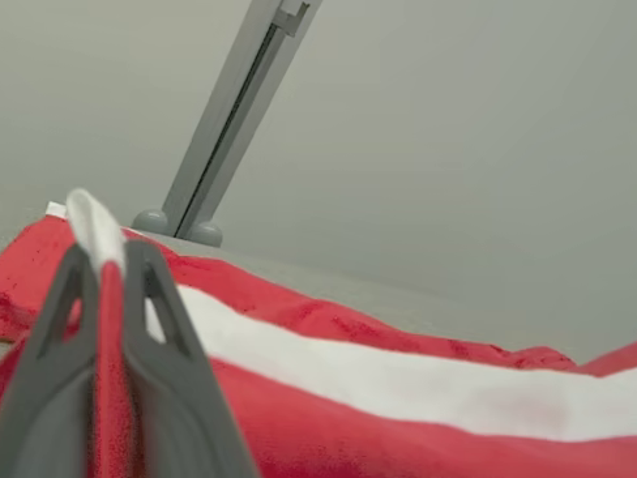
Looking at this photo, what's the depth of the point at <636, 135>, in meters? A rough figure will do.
Estimated at 0.89 m.
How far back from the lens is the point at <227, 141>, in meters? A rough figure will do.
Around 0.71 m.
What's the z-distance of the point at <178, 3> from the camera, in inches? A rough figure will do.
I'd say 24 in.
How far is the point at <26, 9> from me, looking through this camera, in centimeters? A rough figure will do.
Looks like 54 cm.
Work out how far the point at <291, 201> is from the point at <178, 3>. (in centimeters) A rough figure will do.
approx 27 cm
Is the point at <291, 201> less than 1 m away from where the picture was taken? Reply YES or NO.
YES
